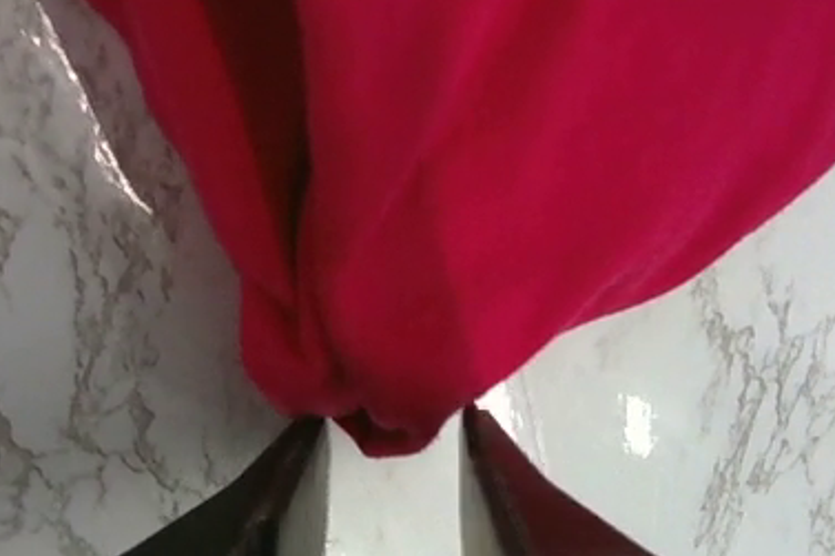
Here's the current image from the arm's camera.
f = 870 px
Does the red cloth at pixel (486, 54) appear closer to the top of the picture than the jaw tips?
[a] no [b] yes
b
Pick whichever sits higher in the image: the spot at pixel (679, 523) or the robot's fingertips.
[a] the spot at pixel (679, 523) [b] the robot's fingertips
b
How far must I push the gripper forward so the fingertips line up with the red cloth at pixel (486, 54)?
0.014 m.
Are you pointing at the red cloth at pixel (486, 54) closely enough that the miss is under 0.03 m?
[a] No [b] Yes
a
